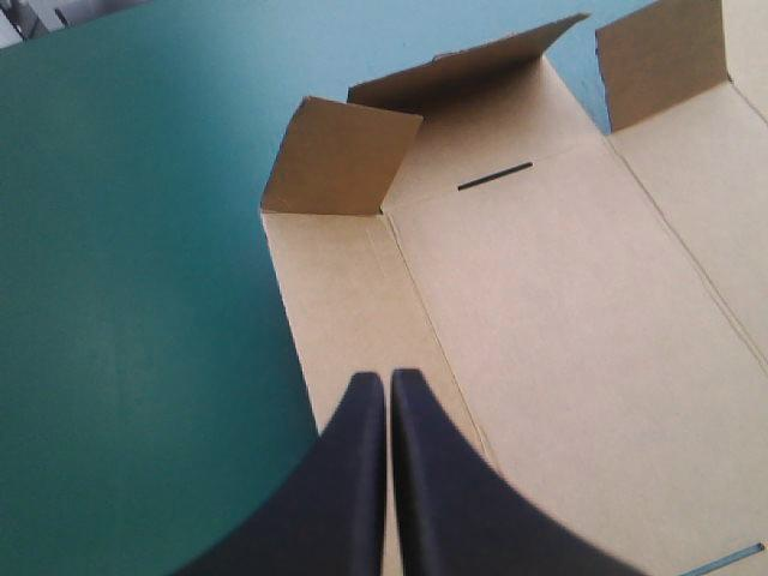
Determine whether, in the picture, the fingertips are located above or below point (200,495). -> above
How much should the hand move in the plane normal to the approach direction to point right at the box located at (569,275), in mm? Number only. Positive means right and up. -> +128, -80
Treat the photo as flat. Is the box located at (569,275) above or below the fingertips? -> above
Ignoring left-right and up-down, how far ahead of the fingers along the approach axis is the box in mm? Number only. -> 267
